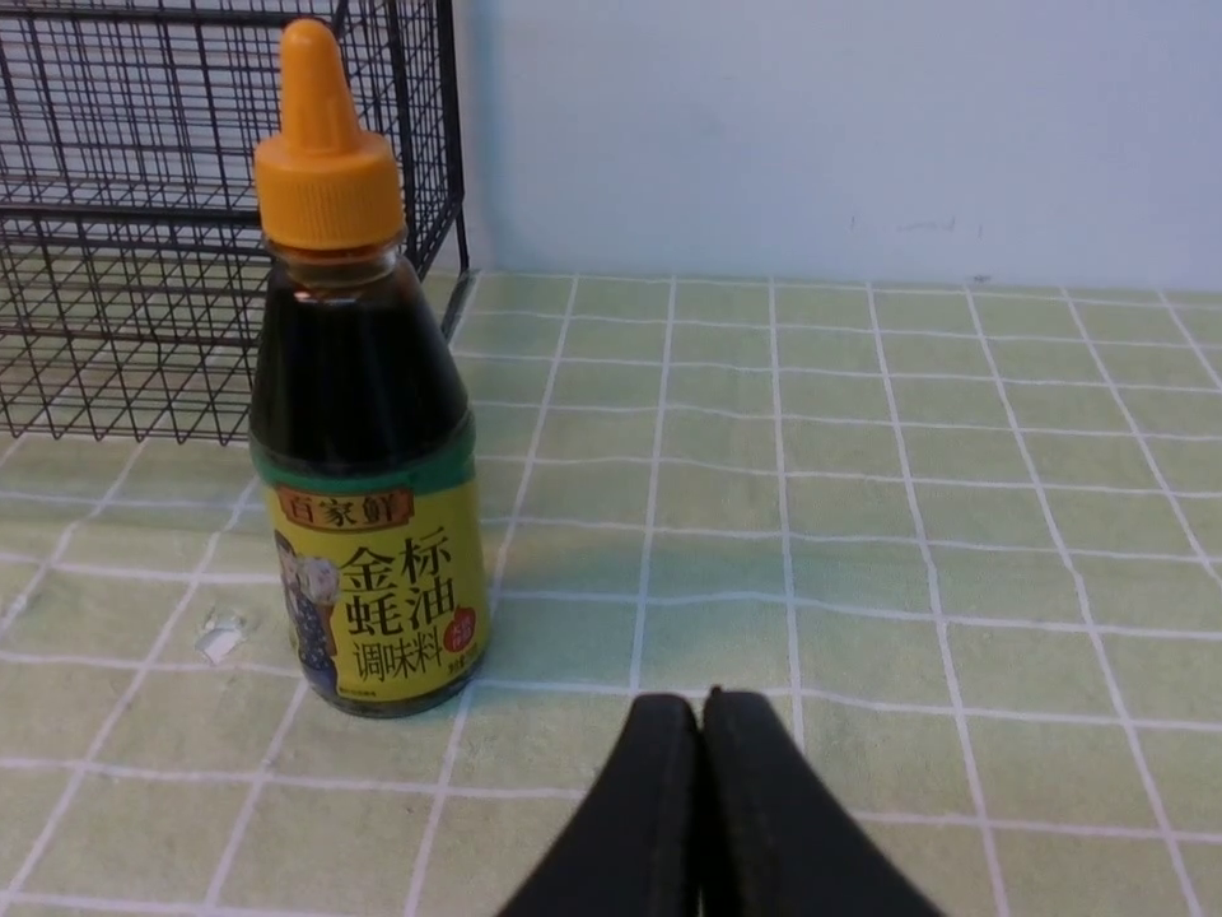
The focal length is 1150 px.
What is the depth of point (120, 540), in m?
0.378
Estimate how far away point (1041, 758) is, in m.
0.315
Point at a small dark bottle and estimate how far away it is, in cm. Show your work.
Position in the image: (359, 412)
Edges: (254, 388), (445, 347)
Apparent size = √((445 - 254)² + (388 - 347)²) = 195 px
Real size ≈ 4.5 cm
Distance from the camera = focal length · real size / apparent size = 1150 · 4.5 / 195 = 26.5 cm
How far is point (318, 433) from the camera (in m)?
0.268
